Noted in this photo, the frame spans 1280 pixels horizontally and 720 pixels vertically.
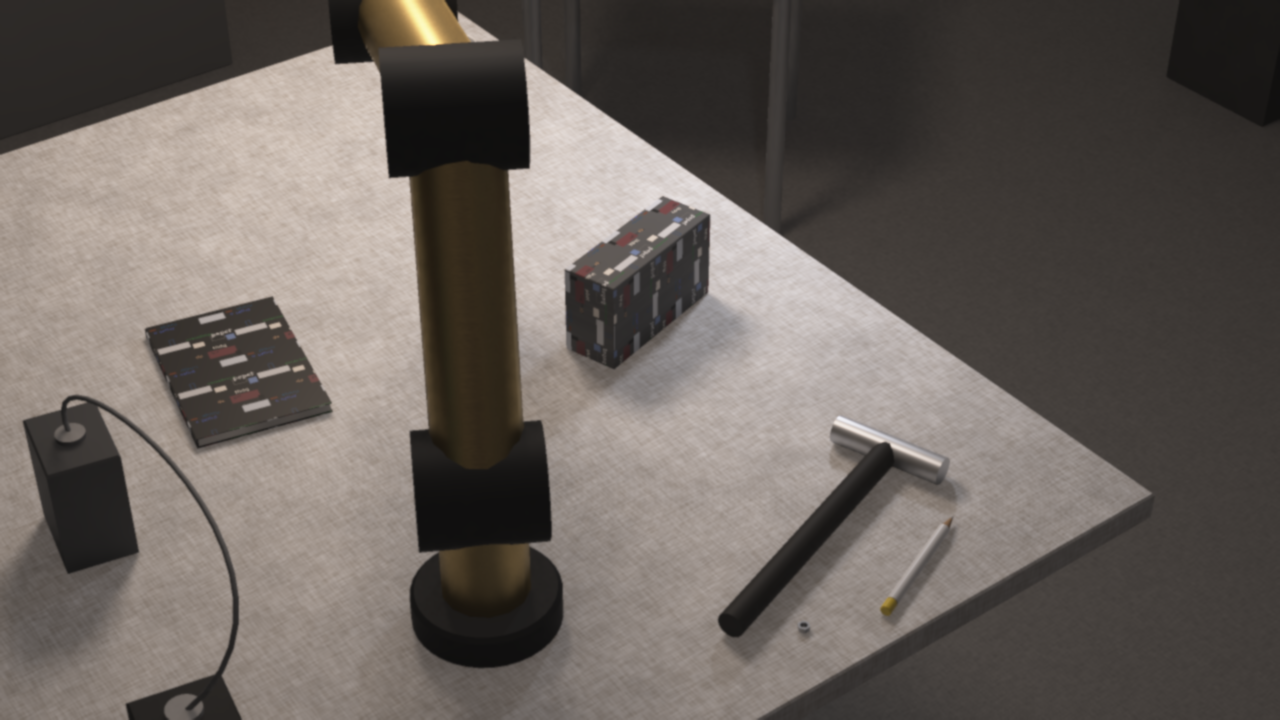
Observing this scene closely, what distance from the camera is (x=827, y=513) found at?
182.4 centimetres

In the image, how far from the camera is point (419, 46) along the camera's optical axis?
154.3 cm

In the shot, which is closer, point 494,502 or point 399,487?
point 494,502

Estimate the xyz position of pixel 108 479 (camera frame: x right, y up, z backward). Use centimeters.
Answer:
(-44.8, -10.1, -175.9)

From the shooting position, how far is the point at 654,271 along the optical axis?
202.5cm

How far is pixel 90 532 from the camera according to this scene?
5.845 ft

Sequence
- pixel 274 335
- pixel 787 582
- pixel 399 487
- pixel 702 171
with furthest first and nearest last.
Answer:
pixel 702 171
pixel 274 335
pixel 399 487
pixel 787 582

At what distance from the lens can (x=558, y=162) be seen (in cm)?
233.6

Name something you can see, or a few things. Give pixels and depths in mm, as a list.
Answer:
- pen [916, 568]: 1791 mm
- box [637, 281]: 2004 mm

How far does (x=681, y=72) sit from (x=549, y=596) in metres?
2.188

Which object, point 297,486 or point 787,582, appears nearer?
point 787,582

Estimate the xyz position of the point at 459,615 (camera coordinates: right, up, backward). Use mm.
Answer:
(-148, -209, -1708)

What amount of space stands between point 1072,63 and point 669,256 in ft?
6.508

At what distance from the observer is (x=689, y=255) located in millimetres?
2072

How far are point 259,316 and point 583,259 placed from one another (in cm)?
33.6

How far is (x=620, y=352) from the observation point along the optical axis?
2028 mm

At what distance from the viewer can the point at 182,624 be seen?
174.9 centimetres

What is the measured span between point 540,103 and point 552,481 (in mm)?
682
